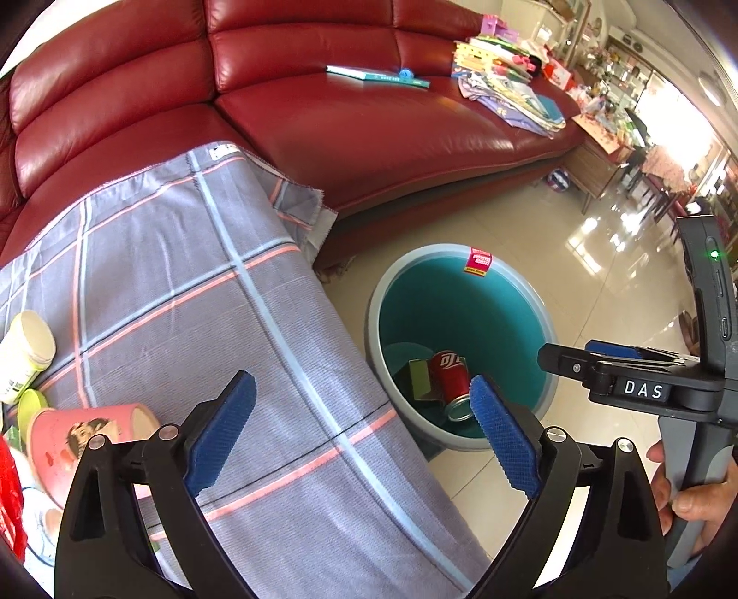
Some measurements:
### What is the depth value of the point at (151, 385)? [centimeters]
~14.9 centimeters.

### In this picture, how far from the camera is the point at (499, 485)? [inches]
~21.6 inches.

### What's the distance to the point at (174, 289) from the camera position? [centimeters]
~18.8 centimeters.

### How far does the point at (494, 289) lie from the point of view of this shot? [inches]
~13.7 inches.

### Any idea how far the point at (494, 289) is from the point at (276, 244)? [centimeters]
~27.6 centimeters.

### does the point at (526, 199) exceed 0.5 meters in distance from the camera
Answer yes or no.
Yes.

